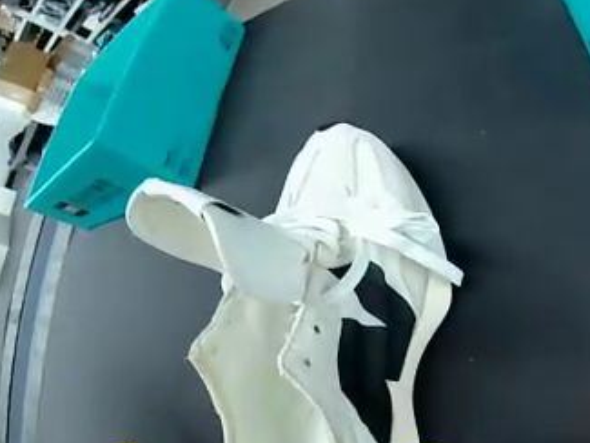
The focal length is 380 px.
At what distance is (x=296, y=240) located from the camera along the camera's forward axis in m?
0.18

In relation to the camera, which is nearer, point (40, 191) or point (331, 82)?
point (331, 82)

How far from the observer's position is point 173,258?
0.43 m

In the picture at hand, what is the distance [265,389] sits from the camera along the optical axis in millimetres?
184

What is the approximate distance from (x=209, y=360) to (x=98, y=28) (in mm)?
4003

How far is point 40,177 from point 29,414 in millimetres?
546

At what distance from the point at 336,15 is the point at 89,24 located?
376.1cm

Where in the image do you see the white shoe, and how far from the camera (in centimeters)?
[309,360], 14.7 centimeters

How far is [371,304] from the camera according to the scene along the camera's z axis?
0.610 feet

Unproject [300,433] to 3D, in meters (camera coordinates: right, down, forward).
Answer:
(0.004, 0.113, 0.182)

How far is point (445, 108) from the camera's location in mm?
279

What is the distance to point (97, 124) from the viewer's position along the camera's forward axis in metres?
0.70

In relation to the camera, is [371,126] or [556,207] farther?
[371,126]

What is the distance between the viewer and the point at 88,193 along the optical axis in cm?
48.6

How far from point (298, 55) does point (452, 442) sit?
418mm

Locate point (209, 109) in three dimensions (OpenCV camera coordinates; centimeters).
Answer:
(-10.8, -15.0, 47.9)

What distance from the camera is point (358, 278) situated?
7.09 inches

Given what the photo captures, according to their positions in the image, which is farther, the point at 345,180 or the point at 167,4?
the point at 167,4
